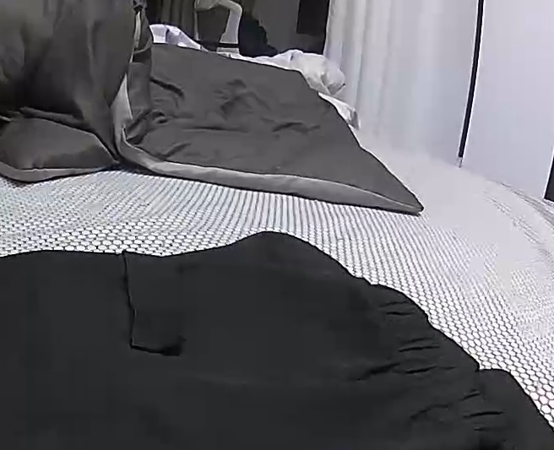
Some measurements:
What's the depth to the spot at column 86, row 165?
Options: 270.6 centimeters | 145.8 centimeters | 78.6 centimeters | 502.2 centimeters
78.6 centimeters

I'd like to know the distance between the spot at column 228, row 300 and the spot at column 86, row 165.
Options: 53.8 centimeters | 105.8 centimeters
53.8 centimeters

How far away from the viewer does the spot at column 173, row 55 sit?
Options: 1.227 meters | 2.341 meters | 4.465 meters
1.227 meters

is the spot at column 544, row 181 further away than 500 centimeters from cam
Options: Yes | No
No

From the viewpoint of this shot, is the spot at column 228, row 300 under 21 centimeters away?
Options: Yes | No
No

